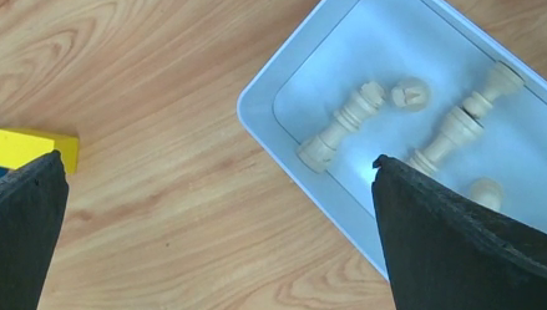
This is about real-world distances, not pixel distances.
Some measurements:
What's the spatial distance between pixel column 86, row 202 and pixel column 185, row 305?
9.4 cm
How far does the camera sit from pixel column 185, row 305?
33.8 cm
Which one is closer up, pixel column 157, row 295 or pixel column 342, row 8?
pixel column 342, row 8
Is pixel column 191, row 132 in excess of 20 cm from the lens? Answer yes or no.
yes
